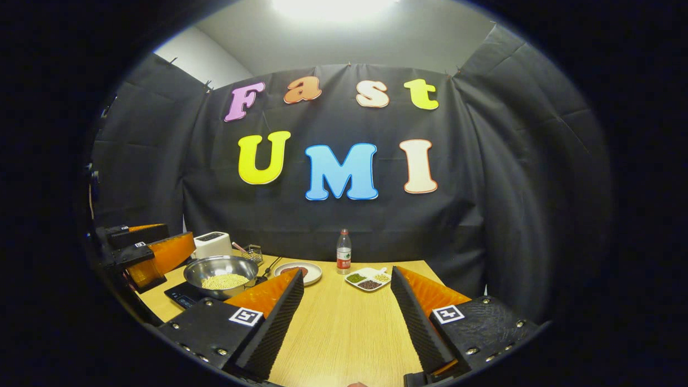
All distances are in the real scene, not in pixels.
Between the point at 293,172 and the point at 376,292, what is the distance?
72.4 centimetres

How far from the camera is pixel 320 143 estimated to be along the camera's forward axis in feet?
2.862

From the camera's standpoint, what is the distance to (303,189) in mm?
871

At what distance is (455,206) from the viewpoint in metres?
0.750

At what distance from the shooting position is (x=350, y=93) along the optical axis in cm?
86.7

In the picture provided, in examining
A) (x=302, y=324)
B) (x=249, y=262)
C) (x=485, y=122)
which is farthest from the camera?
(x=485, y=122)

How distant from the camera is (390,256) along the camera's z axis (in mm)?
806

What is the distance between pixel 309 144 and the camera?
0.878m

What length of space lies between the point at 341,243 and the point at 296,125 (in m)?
0.727

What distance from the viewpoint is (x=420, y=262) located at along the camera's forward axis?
73.4cm

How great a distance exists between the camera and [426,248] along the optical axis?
2.556ft

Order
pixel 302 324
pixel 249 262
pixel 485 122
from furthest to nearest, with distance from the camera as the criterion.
pixel 485 122, pixel 249 262, pixel 302 324

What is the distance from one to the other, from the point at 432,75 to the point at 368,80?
0.456 meters

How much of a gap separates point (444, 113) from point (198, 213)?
1613 millimetres

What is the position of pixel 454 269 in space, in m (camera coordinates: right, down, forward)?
(0.573, 0.441, 0.716)

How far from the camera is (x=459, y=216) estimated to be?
74.1 centimetres

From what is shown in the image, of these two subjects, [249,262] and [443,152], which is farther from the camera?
[443,152]

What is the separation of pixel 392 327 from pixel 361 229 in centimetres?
54.9

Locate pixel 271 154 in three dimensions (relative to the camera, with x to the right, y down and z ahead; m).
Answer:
(-0.398, -0.241, 0.897)

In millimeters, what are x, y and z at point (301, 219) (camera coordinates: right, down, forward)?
(-217, 150, 868)

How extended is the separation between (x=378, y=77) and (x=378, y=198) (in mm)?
834

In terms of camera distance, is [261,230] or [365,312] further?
[261,230]

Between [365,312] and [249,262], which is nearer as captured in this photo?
[365,312]
